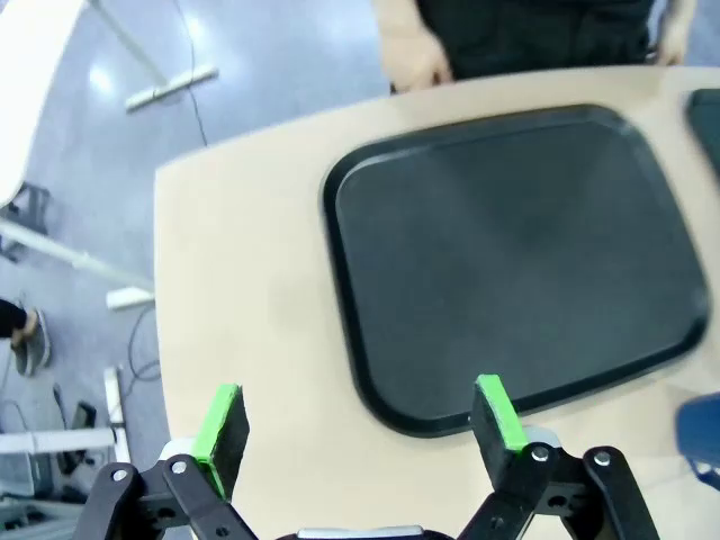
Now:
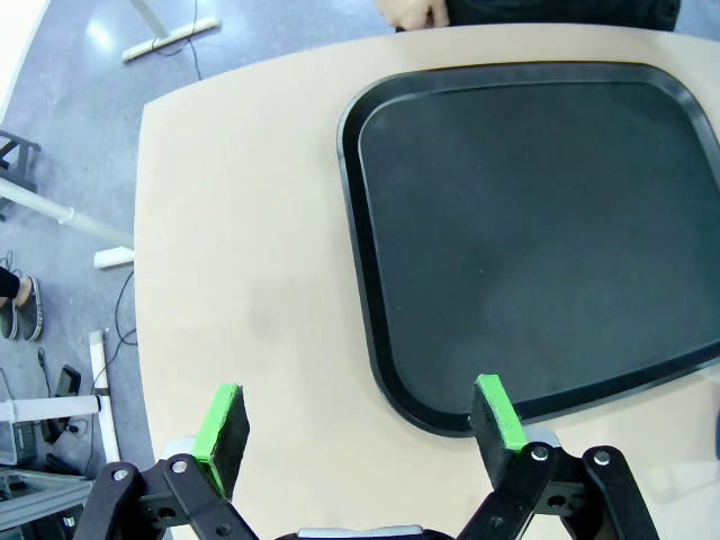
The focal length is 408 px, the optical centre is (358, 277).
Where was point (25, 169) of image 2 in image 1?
[35, 214]
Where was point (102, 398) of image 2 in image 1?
[118, 431]
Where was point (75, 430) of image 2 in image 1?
[92, 462]
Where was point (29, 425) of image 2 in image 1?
[46, 459]
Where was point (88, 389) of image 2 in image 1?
[103, 423]
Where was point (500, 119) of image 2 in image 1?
[456, 166]
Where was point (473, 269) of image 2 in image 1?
[434, 296]
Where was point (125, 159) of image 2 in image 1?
[133, 203]
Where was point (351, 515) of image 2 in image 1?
[342, 509]
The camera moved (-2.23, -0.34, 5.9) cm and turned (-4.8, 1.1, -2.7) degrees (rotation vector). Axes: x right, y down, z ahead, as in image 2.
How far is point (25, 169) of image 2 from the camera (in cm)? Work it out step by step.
In image 1: (35, 214)
Lens distortion: too large to triangulate
Estimated depth ≈ 140.0 cm
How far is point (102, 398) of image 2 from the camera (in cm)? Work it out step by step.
In image 1: (118, 431)
Lens distortion: too large to triangulate
Estimated depth ≈ 119.7 cm
